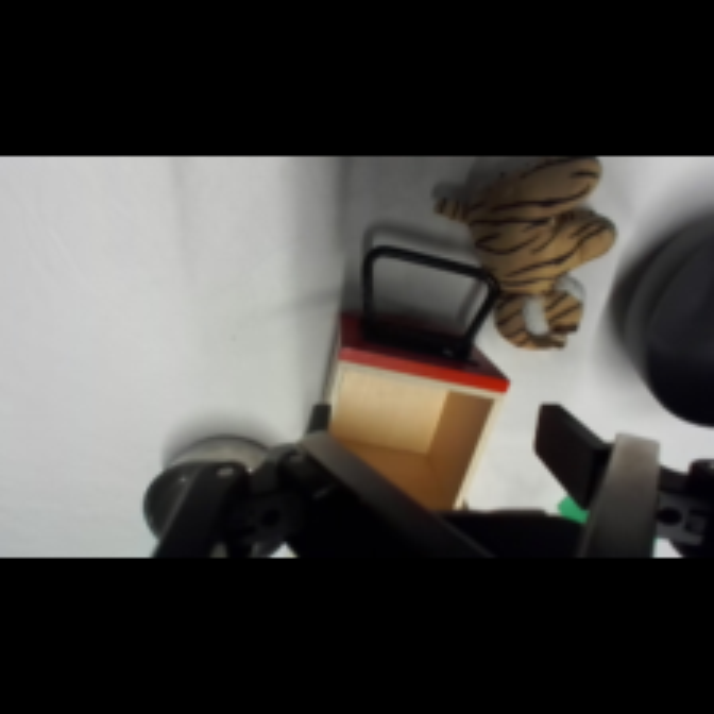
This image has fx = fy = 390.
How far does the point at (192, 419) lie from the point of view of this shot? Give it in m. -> 0.370m
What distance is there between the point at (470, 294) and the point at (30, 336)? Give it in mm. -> 376mm
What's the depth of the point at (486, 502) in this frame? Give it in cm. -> 42.2cm
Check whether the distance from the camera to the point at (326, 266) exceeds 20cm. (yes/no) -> yes
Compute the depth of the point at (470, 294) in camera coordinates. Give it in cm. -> 32.2cm
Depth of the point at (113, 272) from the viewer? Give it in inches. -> 12.2in
